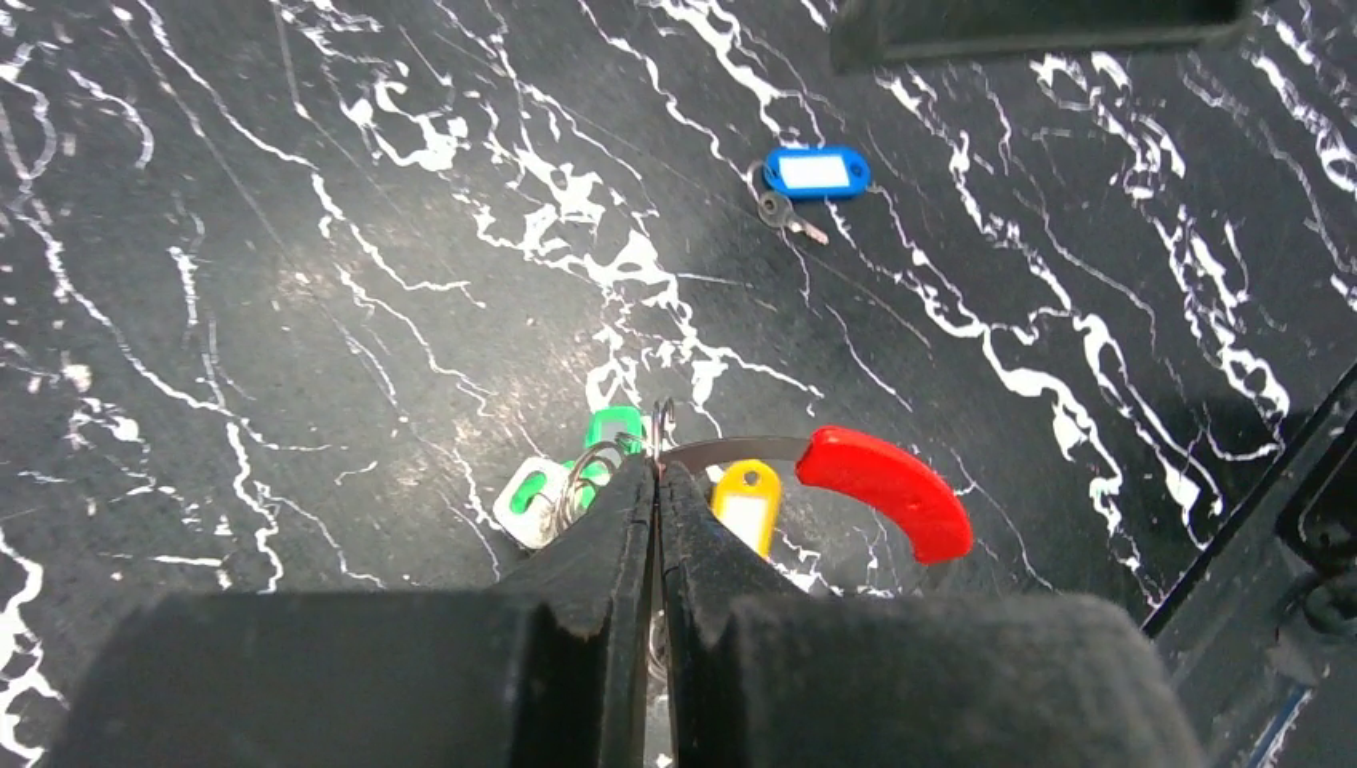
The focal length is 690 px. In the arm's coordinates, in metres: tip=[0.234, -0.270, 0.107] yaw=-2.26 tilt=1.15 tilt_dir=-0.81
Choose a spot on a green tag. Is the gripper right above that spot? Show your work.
Green tag: at (610, 429)
Going straight down, the gripper lands at: (588, 509)
Gap right in the image ≈ 0.006 m
Gap up in the image ≈ 0.027 m
Image right, in the arm's axes = (cos(yaw), sin(yaw)) = (cos(-2.26), sin(-2.26)) = (-0.636, -0.772)
Image up, in the arm's axes = (-sin(yaw), cos(yaw)) = (0.772, -0.636)
Move = gap right × image right + gap up × image up = 0.006 × (-0.636, -0.772) + 0.027 × (0.772, -0.636) = (0.017, -0.022) m
New position = tip + move = (0.234, -0.270) + (0.017, -0.022) = (0.251, -0.292) m
Length of the move = √(0.017² + (-0.022)²) = 0.028 m
Lined up (within 0.02 m)? 0.028 ≥ 0.02, so no
